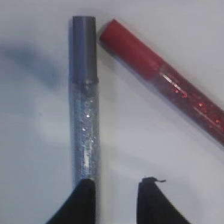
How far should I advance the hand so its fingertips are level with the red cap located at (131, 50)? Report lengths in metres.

It's 0.050 m.

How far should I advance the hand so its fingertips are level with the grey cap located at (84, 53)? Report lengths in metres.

It's 0.050 m.

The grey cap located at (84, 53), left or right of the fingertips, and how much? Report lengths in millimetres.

Roughly 16 mm to the left.

